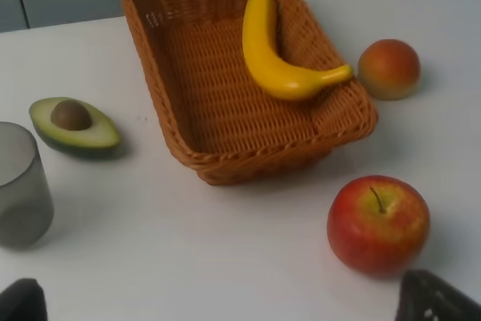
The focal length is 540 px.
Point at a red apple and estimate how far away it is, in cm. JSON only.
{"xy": [379, 223], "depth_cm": 42.6}
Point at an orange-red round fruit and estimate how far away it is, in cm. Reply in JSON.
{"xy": [390, 69], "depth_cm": 58.1}
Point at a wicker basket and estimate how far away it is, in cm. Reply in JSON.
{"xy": [268, 162], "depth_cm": 46.4}
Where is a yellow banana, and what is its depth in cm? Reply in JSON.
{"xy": [272, 52], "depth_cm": 56.7}
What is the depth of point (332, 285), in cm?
46.0
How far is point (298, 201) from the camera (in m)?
0.515
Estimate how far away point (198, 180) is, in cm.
52.5
